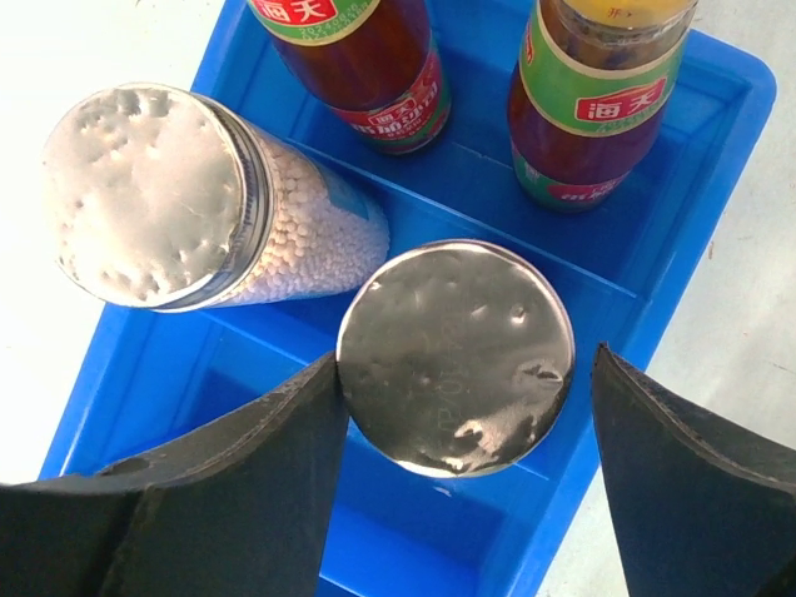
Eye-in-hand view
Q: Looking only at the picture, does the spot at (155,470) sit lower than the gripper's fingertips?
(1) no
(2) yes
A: 2
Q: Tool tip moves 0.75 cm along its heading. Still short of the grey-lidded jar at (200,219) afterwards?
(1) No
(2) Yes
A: 2
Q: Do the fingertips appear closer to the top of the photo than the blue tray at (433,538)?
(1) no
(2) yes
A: 2
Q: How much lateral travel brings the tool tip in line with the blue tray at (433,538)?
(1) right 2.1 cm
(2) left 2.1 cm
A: 2
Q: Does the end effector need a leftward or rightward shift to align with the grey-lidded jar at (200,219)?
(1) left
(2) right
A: 1
